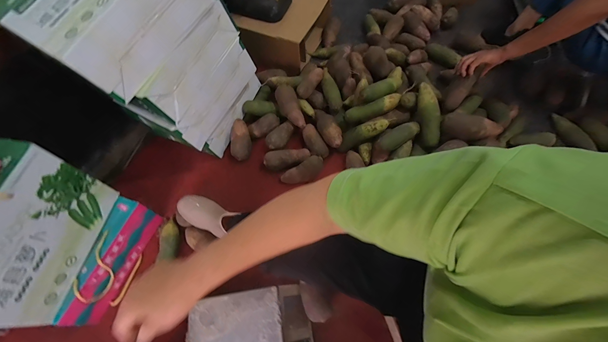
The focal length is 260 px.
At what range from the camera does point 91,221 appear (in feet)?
2.35

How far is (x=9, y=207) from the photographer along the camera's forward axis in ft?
1.76

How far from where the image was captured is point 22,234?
1.849ft

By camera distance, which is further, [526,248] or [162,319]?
[162,319]

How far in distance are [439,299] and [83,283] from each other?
85.2 cm

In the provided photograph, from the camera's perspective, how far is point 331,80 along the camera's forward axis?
102.6 cm

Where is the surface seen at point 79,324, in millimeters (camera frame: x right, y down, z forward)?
(-606, 413, 708)

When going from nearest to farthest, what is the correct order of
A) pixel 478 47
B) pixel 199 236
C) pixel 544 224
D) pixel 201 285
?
pixel 544 224 < pixel 201 285 < pixel 199 236 < pixel 478 47

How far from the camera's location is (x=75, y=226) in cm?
67.5

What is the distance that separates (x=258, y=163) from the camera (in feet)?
3.33

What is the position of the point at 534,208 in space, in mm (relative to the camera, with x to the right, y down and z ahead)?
(132, 21, 150)

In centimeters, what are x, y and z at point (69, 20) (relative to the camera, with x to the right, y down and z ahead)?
(-46.0, -29.6, 51.4)

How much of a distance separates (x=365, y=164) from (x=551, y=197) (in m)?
0.78

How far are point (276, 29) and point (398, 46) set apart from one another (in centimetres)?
54.7

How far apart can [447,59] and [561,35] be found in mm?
458

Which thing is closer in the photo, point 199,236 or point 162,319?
point 162,319

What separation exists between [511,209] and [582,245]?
0.03 metres

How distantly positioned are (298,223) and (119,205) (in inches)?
27.82

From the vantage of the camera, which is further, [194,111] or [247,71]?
[247,71]

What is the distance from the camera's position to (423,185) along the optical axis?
210 mm

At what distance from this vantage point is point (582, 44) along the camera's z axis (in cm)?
82.6

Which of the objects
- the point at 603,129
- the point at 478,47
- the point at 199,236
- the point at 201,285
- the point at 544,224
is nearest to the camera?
the point at 544,224

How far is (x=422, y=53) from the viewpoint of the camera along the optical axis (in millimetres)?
1136
